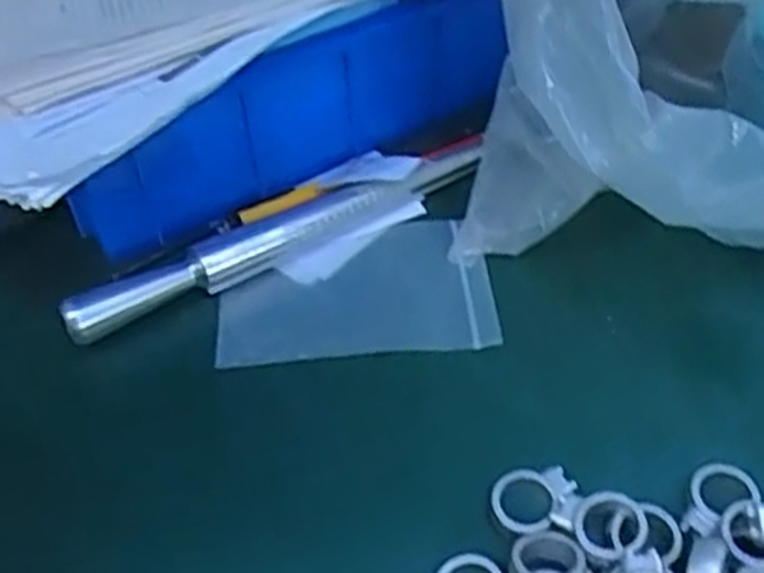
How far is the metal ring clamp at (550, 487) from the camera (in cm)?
35.1
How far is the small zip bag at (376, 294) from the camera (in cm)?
43.1
